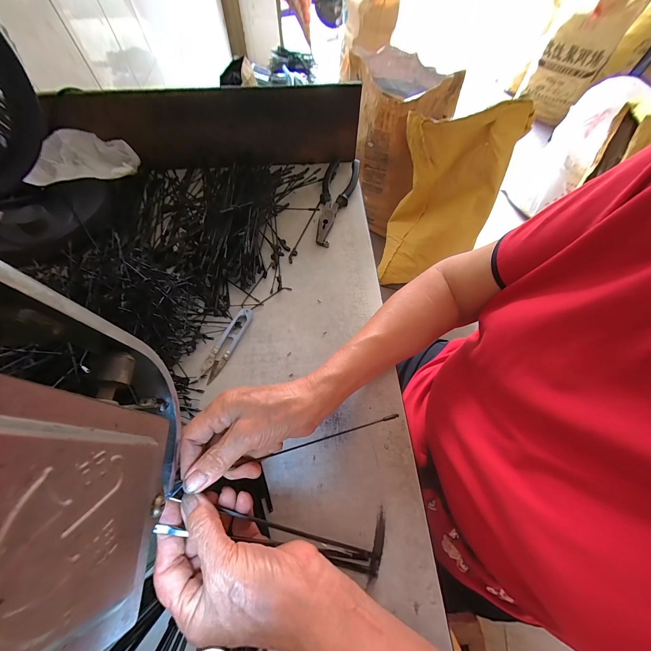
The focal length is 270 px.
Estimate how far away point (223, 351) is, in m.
0.333
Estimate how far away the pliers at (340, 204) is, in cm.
44.0
